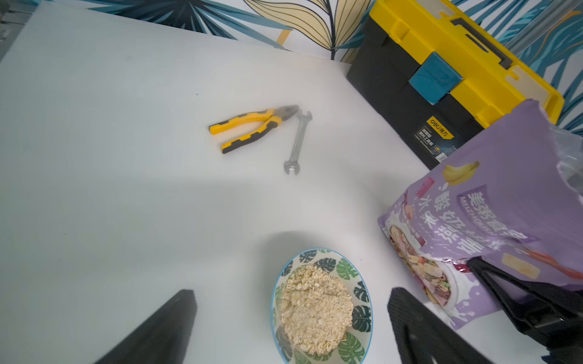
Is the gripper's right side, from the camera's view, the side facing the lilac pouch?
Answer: yes
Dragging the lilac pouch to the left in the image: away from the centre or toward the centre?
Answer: toward the centre
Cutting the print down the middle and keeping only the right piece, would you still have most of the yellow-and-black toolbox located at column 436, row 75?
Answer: yes
